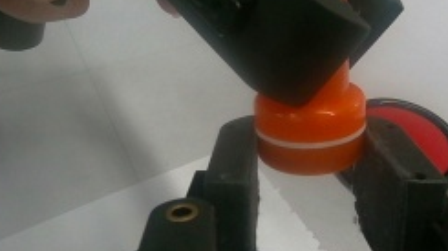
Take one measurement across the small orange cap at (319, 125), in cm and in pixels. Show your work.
Physical span ≈ 2.4 cm
Opposite edges: (259, 148), (365, 108)
Apparent span = √((365 − 259)² + (148 − 108)²) = 113 px
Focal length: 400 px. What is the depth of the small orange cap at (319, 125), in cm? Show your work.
Distance = focal length × physical span ÷ apparent span = 400 × 2.4 ÷ 113 = 8.5 cm
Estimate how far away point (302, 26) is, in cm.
7.7
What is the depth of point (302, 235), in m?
0.179
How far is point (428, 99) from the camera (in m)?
0.256
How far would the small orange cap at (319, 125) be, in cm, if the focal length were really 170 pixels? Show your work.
Distance = focal length × physical span ÷ apparent span = 170 × 2.4 ÷ 113 = 3.6 cm
